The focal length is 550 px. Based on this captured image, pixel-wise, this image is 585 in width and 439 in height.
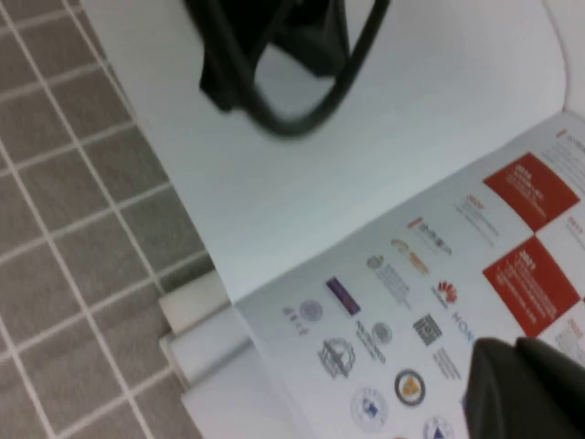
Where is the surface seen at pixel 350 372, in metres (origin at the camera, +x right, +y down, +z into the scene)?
(0.031, 0.074, 0.290)

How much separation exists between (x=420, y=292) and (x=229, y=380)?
0.393 ft

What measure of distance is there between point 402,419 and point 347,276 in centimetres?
8.1

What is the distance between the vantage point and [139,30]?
0.359m

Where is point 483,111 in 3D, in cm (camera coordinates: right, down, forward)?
(14.3, -8.9, 41.2)

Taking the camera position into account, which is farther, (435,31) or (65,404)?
(435,31)

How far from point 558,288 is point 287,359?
18.4 cm

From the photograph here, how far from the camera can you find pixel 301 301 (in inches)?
11.93

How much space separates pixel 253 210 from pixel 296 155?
5.1cm

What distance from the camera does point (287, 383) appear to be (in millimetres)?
281

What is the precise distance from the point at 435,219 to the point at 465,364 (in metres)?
0.090

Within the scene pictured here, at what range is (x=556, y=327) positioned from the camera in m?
0.341

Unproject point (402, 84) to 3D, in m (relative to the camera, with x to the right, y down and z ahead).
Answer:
(0.081, -0.106, 0.401)

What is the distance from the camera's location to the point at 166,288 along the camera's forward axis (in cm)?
30.3

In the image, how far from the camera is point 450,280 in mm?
332

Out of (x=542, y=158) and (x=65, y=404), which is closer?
(x=65, y=404)

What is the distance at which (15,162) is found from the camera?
31.3cm

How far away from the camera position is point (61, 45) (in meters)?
0.352

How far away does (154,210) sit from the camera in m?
0.317

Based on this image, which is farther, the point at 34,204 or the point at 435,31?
the point at 435,31

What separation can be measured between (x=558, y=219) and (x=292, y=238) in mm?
185
